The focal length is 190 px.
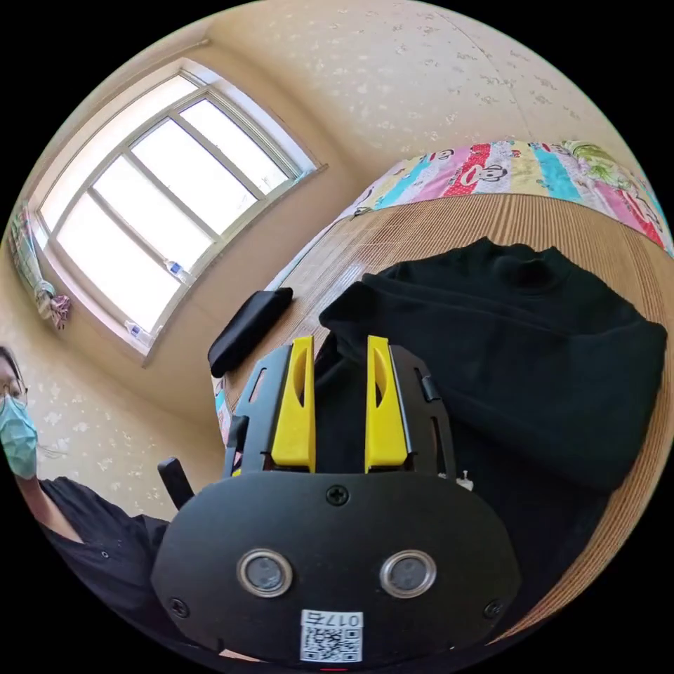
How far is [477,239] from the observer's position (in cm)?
29.9

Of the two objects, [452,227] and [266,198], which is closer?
[452,227]

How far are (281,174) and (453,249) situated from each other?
1860 mm

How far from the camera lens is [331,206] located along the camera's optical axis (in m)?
1.415

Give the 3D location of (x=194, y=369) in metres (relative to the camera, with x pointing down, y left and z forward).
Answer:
(0.200, 1.134, 1.309)

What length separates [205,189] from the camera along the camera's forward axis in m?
1.065

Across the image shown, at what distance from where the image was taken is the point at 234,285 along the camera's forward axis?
1286 mm

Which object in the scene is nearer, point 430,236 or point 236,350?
point 430,236

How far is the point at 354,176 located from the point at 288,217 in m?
0.767

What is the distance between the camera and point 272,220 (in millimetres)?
1267

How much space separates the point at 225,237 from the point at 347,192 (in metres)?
1.112

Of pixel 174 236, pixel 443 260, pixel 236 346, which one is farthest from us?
pixel 174 236

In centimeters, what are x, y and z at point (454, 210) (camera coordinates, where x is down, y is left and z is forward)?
(-39.1, -34.7, 42.6)

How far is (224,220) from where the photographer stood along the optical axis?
1249 millimetres

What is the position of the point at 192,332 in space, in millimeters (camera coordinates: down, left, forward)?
(-90, 1073, 1228)

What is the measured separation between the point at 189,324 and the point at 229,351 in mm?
936

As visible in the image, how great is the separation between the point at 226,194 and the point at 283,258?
790mm

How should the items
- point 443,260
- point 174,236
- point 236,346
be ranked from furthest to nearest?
point 174,236 → point 236,346 → point 443,260

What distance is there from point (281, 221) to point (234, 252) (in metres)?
0.435

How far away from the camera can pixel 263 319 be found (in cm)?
64.2

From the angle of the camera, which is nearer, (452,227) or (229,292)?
(452,227)

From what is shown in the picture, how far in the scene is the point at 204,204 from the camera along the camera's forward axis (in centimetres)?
111.1

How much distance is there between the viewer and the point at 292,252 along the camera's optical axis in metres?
1.400
